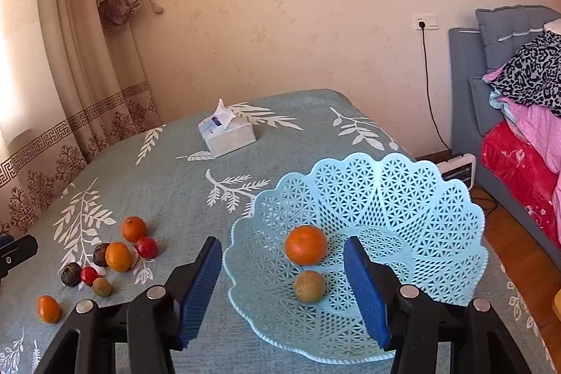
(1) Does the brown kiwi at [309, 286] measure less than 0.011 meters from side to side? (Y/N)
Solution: N
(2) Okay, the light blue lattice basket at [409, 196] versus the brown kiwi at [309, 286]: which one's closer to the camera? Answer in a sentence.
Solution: Looking at the light blue lattice basket at [409, 196] and the brown kiwi at [309, 286], the camera sits closer to the brown kiwi.
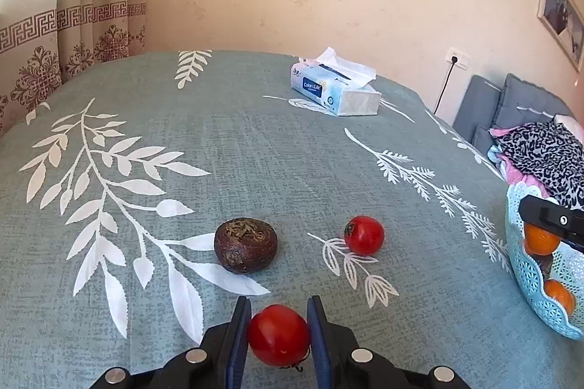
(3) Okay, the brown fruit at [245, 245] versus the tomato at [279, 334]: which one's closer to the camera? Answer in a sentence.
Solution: Looking at the brown fruit at [245, 245] and the tomato at [279, 334], the camera sits closer to the tomato.
